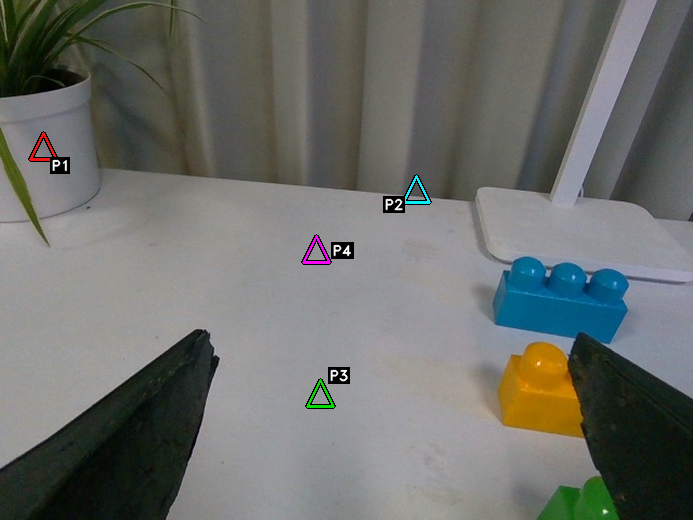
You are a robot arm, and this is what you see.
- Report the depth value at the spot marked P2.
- Approximately 65.2 centimeters
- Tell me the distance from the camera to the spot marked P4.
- Approximately 46.9 centimeters
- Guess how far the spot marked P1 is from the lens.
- Approximately 45.8 centimeters
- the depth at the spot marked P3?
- Approximately 30.8 centimeters
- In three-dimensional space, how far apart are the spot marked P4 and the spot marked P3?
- Approximately 19.5 centimeters
